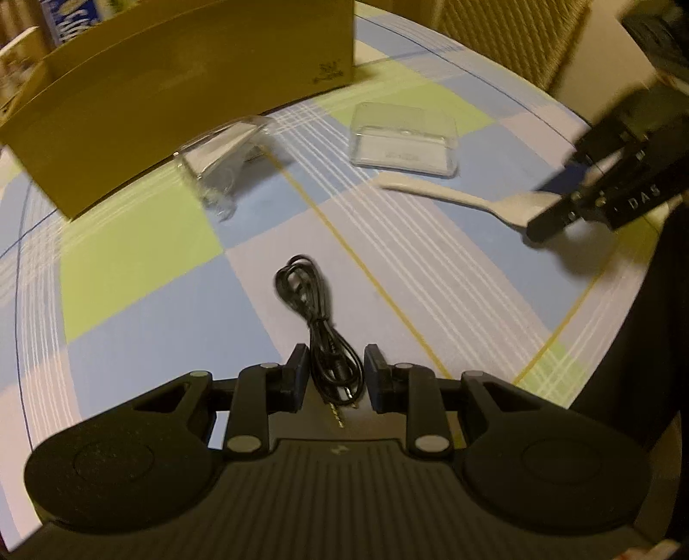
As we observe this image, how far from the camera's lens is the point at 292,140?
0.861 ft

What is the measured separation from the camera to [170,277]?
0.645 feet

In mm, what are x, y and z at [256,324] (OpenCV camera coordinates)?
(-54, 28, 183)

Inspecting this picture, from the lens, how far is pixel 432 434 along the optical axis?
64 mm

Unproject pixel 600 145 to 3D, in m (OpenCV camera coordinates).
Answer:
(0.204, -0.105, 0.181)

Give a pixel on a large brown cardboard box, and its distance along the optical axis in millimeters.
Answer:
[172, 86], 189 millimeters

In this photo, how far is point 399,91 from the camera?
12.12 inches

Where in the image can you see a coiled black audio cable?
[316, 327]

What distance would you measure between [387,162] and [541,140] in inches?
7.58

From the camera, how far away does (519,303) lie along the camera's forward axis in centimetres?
19.1

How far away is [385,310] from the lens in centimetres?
18.9

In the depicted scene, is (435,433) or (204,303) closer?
(435,433)

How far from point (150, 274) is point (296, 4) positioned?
0.246 meters

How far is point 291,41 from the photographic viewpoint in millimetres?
222

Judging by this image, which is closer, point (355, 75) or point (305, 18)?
point (305, 18)

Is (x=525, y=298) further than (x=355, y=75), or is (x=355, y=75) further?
(x=355, y=75)

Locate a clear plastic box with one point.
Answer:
[404, 142]

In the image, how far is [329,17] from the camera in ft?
0.721

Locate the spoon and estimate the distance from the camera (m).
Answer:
(464, 197), 0.227 m

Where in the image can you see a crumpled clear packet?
(219, 160)

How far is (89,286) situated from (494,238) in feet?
1.028
